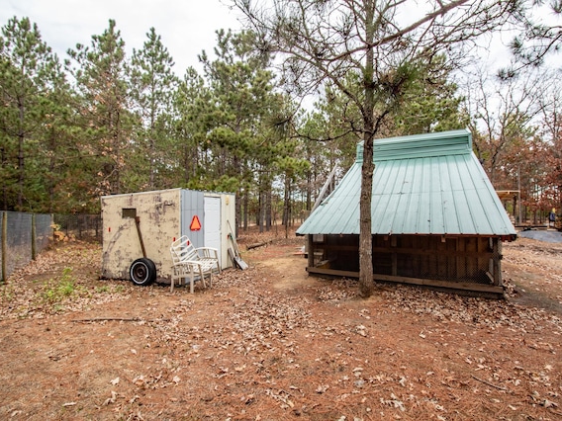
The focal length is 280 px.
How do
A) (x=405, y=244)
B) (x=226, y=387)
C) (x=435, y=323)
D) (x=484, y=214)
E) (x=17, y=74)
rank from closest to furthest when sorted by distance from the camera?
(x=226, y=387), (x=435, y=323), (x=484, y=214), (x=405, y=244), (x=17, y=74)

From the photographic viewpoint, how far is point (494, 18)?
12.9ft

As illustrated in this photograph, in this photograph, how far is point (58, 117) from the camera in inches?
473

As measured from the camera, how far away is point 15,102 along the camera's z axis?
10.7 metres

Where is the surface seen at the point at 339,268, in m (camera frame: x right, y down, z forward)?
(1.61, 1.57, 7.57)

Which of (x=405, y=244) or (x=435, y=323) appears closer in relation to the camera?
(x=435, y=323)

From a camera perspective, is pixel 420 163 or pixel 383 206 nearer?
pixel 383 206

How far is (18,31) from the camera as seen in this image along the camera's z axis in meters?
11.5

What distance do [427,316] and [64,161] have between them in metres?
15.4

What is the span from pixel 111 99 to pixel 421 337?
14191 mm

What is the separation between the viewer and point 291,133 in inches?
248

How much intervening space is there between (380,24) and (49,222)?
14.0m

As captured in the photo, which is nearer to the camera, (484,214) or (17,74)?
(484,214)

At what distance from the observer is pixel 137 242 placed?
7.28 m

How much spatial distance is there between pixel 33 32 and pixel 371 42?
1436 cm

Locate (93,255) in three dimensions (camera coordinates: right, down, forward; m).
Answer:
(-7.41, 1.78, 11.23)

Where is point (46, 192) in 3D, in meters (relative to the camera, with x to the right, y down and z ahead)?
(-11.28, -0.88, 13.75)

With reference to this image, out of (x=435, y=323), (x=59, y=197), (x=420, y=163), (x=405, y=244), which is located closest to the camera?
(x=435, y=323)

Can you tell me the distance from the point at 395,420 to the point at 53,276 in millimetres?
8951

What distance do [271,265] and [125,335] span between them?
17.9ft

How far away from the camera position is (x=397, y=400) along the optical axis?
8.70 ft

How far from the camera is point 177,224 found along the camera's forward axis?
6814 mm

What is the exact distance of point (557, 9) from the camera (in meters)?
3.48
